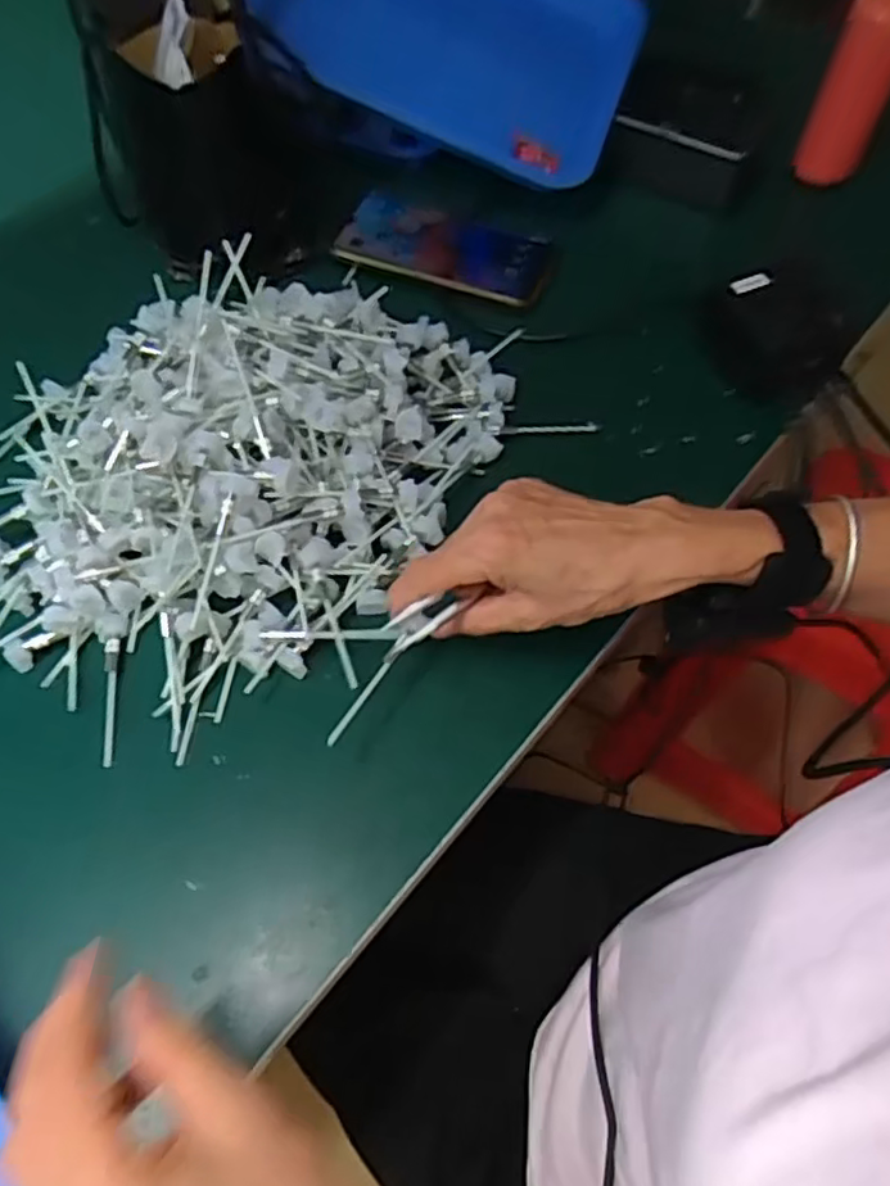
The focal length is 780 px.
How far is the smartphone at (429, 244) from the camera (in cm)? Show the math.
Edges: (343, 227), (545, 281)
True span parallel to the image plane ≈ 16.0 cm
Apparent span = √((545 − 343)² + (281 − 227)²) = 209 px
Depth = focal length × true span ÷ apparent span = 780 × 16.0 ÷ 209 = 59.7 cm
